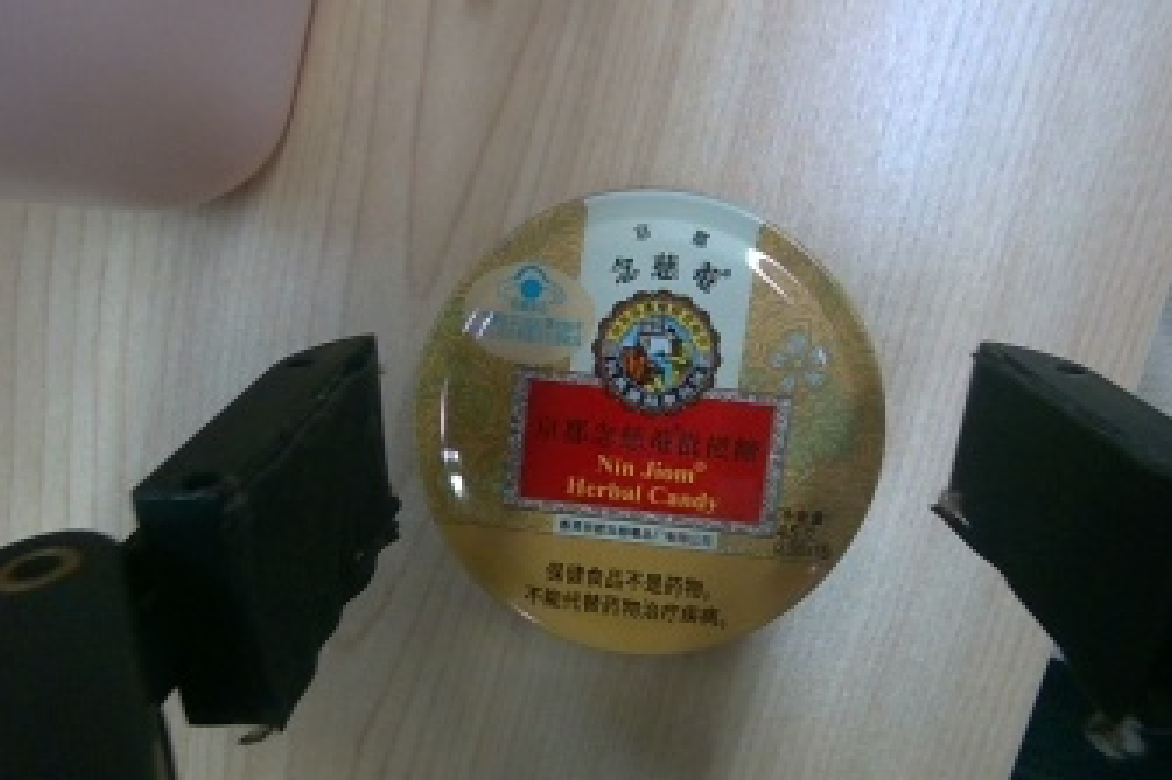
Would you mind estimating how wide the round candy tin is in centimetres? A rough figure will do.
7 cm
